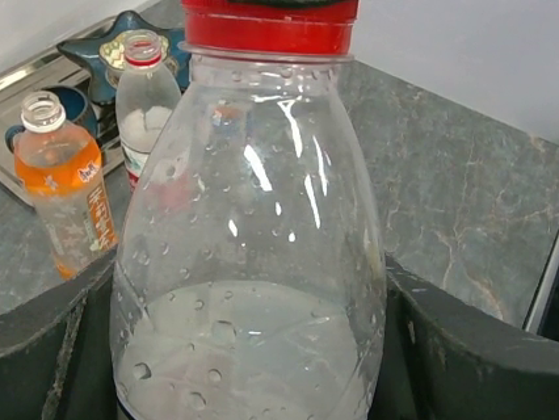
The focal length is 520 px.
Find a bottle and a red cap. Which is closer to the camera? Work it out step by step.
Bottle: pixel (57, 154), depth ≈ 39.1 cm
Red cap: pixel (223, 24), depth ≈ 8.5 cm
Compare the depths: 8.5 < 39.1
Answer: red cap
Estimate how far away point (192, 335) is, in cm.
8.8
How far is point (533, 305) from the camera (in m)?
0.531
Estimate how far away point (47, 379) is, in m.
0.077
